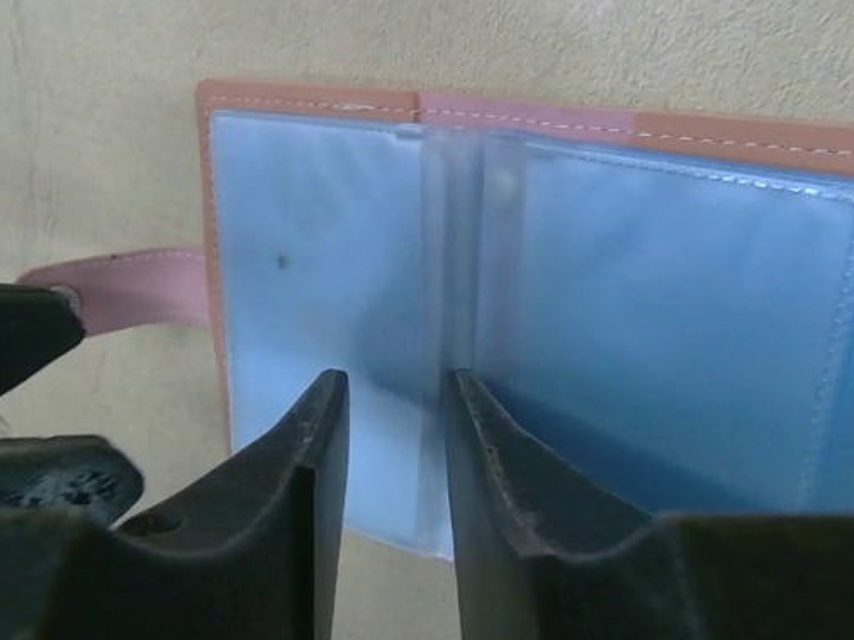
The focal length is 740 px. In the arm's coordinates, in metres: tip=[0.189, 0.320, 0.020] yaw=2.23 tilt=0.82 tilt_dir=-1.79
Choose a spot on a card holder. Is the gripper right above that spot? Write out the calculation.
Card holder: at (678, 297)
Going straight down, the gripper lands at: (414, 374)
Offset right in the picture: about 0.052 m
Offset up in the picture: about 0.026 m
Picture right, in the arm's axes = (cos(yaw), sin(yaw)) = (cos(2.23), sin(2.23)) = (-0.612, 0.790)
Picture up, in the arm's axes = (-sin(yaw), cos(yaw)) = (-0.790, -0.612)
Move = offset right * picture right + offset up * picture up = 0.052 * (-0.612, 0.790) + 0.026 * (-0.790, -0.612) = (-0.052, 0.025) m
Target = tip + move = (0.189, 0.320) + (-0.052, 0.025) = (0.137, 0.345) m
Distance to move = sqrt((-0.052)^2 + 0.025^2) = 0.058 m
Lined up (within 0.02 m)? 0.058 >= 0.02, so no
